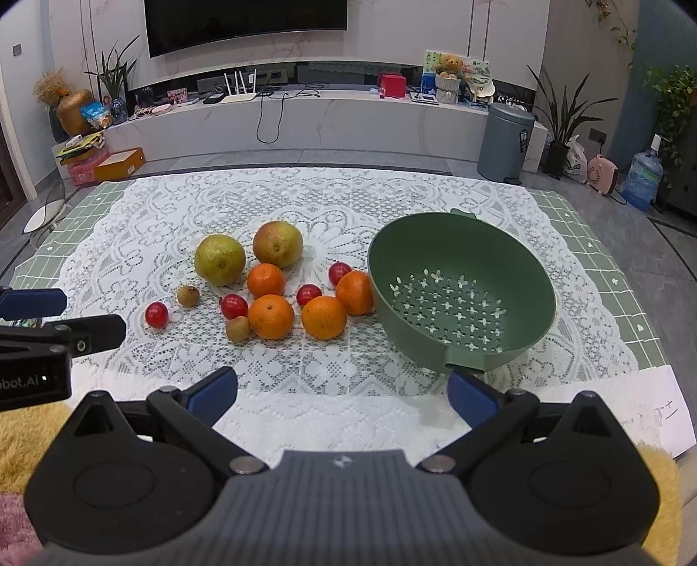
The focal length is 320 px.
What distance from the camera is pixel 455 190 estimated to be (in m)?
0.584

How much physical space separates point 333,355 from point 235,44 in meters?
2.015

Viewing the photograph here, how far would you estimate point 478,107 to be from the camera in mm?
1543

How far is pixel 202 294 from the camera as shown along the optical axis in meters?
0.388

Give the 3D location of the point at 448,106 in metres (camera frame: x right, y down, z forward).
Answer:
(0.573, -1.031, 1.521)

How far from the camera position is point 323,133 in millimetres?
1656

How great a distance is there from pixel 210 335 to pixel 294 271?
0.445ft

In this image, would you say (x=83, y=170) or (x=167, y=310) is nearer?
(x=167, y=310)

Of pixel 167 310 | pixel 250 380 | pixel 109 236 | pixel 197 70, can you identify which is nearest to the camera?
pixel 250 380

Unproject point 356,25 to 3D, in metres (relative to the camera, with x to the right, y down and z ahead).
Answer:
(0.069, -1.508, 1.378)

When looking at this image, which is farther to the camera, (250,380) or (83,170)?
(83,170)

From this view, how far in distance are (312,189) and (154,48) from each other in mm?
1906

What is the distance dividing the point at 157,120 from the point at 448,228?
78.62 inches

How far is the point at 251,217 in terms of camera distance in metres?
0.509

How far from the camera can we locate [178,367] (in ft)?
1.032

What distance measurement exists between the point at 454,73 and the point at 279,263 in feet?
5.911

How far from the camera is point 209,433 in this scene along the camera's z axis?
0.218ft

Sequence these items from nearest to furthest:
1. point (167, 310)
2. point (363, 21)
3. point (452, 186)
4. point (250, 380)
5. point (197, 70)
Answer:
point (250, 380) < point (167, 310) < point (452, 186) < point (363, 21) < point (197, 70)

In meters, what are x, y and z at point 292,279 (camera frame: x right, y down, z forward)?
(-0.064, -0.017, 0.409)

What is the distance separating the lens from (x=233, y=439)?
10.42 inches

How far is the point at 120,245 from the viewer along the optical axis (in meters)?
0.462

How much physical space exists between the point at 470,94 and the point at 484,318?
5.835ft

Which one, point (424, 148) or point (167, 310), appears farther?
point (424, 148)
